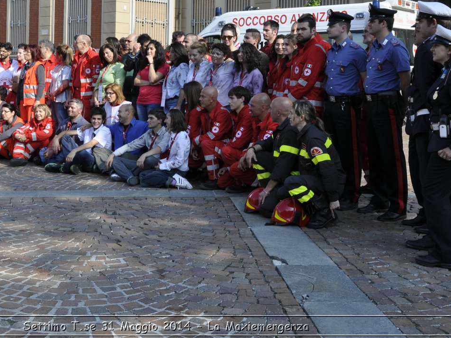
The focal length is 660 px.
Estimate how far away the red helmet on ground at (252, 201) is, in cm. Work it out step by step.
Edge pixels: (256, 188), (250, 212)
True size ≈ 27.9 cm
Size in the image = sqrt((256 - 250)^2 + (212 - 188)^2) = 25 px
Distance from the camera = focal length * true size / size in the image = 660 * 27.9 / 25 = 736.6 cm
